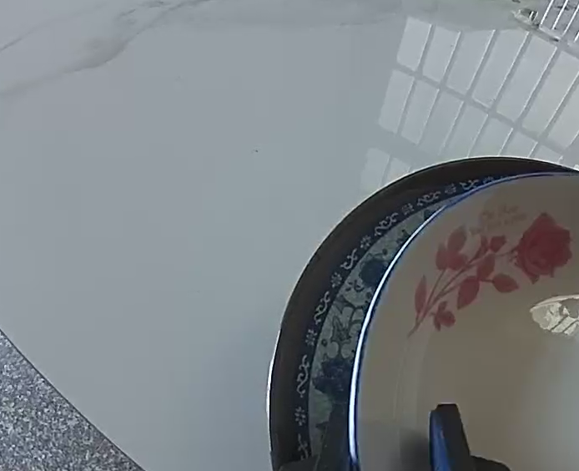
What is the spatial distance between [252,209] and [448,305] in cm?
9.0

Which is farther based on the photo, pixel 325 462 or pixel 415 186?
pixel 415 186

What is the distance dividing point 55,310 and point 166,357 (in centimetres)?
4.7

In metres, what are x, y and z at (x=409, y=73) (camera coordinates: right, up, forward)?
(0.060, 0.086, 0.255)

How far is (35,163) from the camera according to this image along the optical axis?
0.209 m

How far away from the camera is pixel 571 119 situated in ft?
0.817

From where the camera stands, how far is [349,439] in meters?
0.103

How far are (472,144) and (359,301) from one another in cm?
11.7

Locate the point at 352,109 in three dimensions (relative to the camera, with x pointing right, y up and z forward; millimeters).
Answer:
(28, 59, 235)

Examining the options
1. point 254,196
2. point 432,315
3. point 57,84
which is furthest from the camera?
point 57,84

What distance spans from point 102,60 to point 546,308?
0.785 feet

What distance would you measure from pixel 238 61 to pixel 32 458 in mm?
811

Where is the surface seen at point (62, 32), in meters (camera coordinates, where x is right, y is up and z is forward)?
(-0.138, 0.119, 0.265)

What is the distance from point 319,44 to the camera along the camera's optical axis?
0.865 ft

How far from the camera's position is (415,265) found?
13.3cm

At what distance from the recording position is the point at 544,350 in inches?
5.47

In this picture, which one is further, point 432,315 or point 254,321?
point 254,321

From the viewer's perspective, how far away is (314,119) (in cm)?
22.9

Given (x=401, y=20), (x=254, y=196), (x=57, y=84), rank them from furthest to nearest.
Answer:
(x=401, y=20), (x=57, y=84), (x=254, y=196)

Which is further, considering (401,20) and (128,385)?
(401,20)

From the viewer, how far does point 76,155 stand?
211mm

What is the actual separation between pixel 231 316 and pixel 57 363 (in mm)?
64

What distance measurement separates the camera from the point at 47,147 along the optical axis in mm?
214
